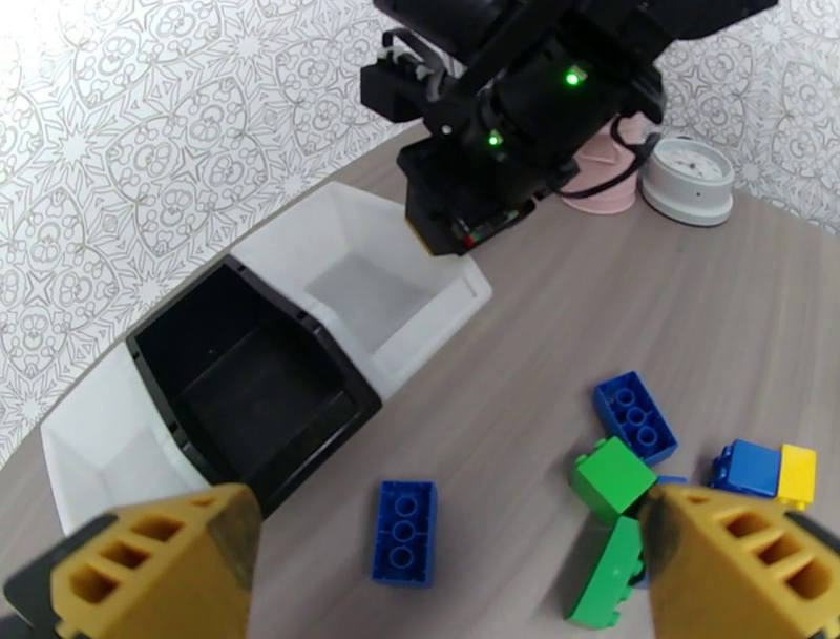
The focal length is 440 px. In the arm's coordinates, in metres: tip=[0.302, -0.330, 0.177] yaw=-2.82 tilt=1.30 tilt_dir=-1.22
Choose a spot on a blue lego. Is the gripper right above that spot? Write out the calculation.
Blue lego: at (748, 469)
Spot straight below the gripper: (478, 605)
Gap right in the image ≈ 0.170 m
Gap up in the image ≈ 0.045 m
Image right, in the arm's axes = (cos(yaw), sin(yaw)) = (cos(-2.82), sin(-2.82)) = (-0.949, -0.316)
Image up, in the arm's axes = (-sin(yaw), cos(yaw)) = (0.316, -0.949)
Move = gap right × image right + gap up × image up = 0.170 × (-0.949, -0.316) + 0.045 × (0.316, -0.949) = (-0.147, -0.096) m
Target = tip + move = (0.302, -0.330) + (-0.147, -0.096) = (0.155, -0.426) m
Distance to move = √((-0.147)² + (-0.096)²) = 0.176 m
Lined up (within 0.02 m)? 0.176 ≥ 0.02, so no
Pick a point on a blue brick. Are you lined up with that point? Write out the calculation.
Blue brick: at (403, 553)
Spot straight below the gripper: (478, 605)
Gap right in the image ≈ -0.041 m
Gap up in the image ≈ 0.033 m
Image right, in the arm's axes = (cos(yaw), sin(yaw)) = (cos(-2.82), sin(-2.82)) = (-0.949, -0.316)
Image up, in the arm's axes = (-sin(yaw), cos(yaw)) = (0.316, -0.949)
Move = gap right × image right + gap up × image up = -0.041 × (-0.949, -0.316) + 0.033 × (0.316, -0.949) = (0.049, -0.018) m
Target = tip + move = (0.302, -0.330) + (0.049, -0.018) = (0.351, -0.348) m
Distance to move = √(0.049² + (-0.018)²) = 0.052 m
Lined up (within 0.02 m)? 0.052 ≥ 0.02, so no
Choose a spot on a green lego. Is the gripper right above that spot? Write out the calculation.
Green lego: at (610, 477)
Spot straight below the gripper: (478, 605)
Gap right in the image ≈ 0.078 m
Gap up in the image ≈ 0.060 m
Image right, in the arm's axes = (cos(yaw), sin(yaw)) = (cos(-2.82), sin(-2.82)) = (-0.949, -0.316)
Image up, in the arm's axes = (-sin(yaw), cos(yaw)) = (0.316, -0.949)
Move = gap right × image right + gap up × image up = 0.078 × (-0.949, -0.316) + 0.060 × (0.316, -0.949) = (-0.055, -0.082) m
Target = tip + move = (0.302, -0.330) + (-0.055, -0.082) = (0.247, -0.412) m
Distance to move = √((-0.055)² + (-0.082)²) = 0.099 m
Lined up (within 0.02 m)? 0.099 ≥ 0.02, so no
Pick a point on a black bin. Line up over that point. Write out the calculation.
Black bin: at (257, 393)
Spot straight below the gripper: (478, 605)
Gap right in the image ≈ -0.169 m
Gap up in the image ≈ 0.161 m
Image right, in the arm's axes = (cos(yaw), sin(yaw)) = (cos(-2.82), sin(-2.82)) = (-0.949, -0.316)
Image up, in the arm's axes = (-sin(yaw), cos(yaw)) = (0.316, -0.949)
Move = gap right × image right + gap up × image up = -0.169 × (-0.949, -0.316) + 0.161 × (0.316, -0.949) = (0.211, -0.099) m
Target = tip + move = (0.302, -0.330) + (0.211, -0.099) = (0.513, -0.429) m
Distance to move = √(0.211² + (-0.099)²) = 0.233 m
Lined up before moving (within 0.02 m)? 0.233 ≥ 0.02, so no
